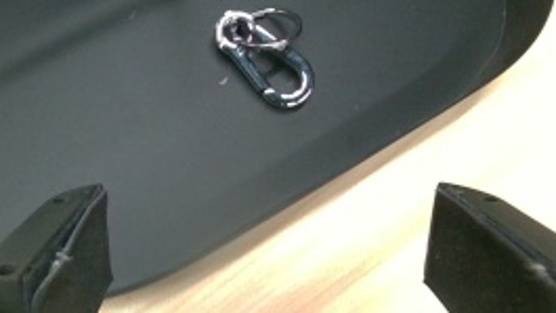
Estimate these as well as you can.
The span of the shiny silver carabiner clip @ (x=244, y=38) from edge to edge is 4.7 cm.
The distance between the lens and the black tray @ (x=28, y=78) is 18.2 cm.
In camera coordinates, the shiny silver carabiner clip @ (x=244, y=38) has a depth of 19.7 cm.
